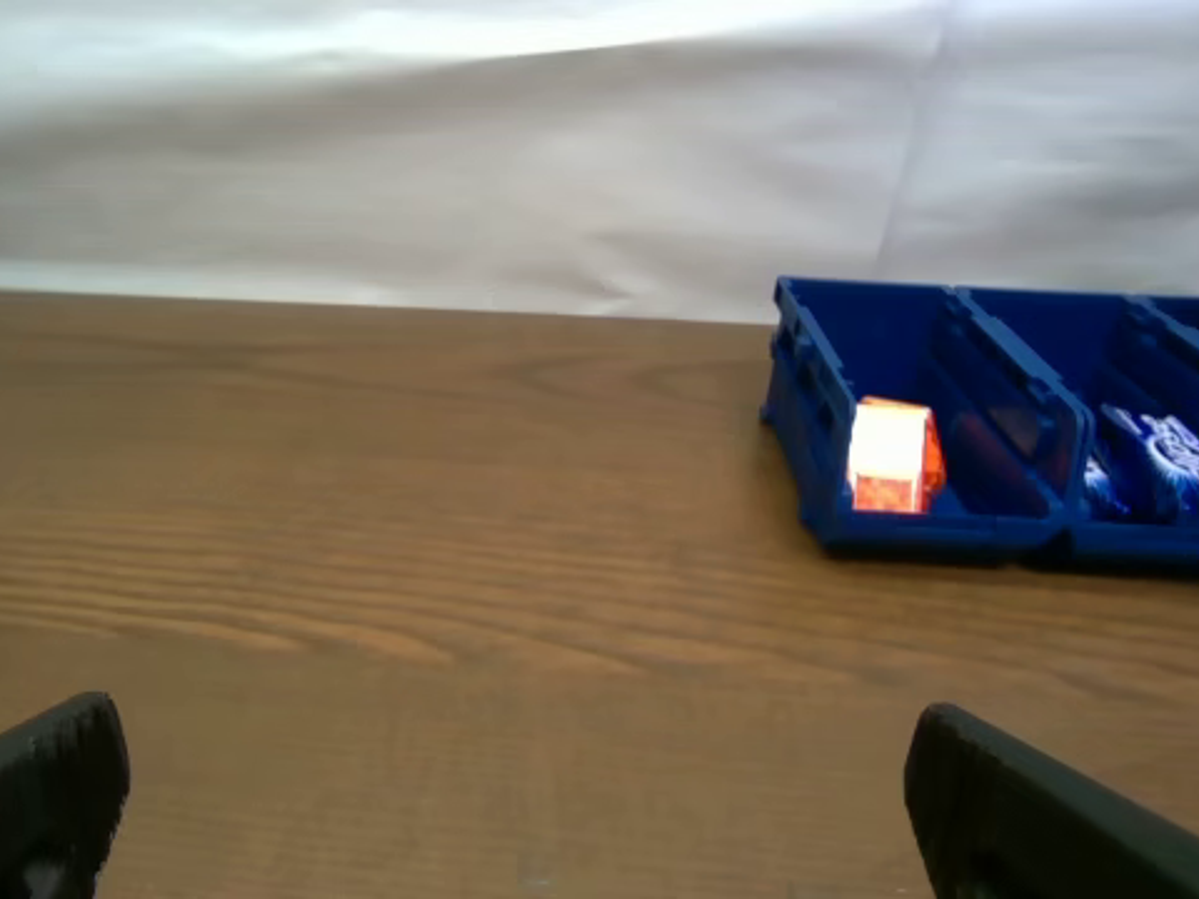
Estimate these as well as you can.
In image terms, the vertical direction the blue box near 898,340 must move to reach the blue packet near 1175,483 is down.
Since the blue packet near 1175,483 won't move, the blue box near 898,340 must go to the right in the image to meet it.
